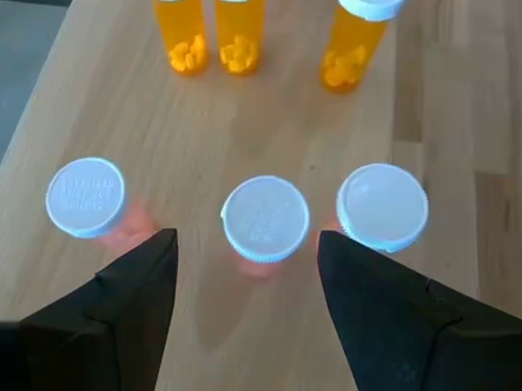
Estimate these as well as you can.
Q1. Would the white cap at x=85, y=197 go between two walls 4 centimeters apart?
(A) No
(B) Yes
A1. B

Q2. Can you tell how far the white cap at x=85, y=197 is from the camera?
(A) 12.1 centimeters
(B) 20.4 centimeters
A2. A

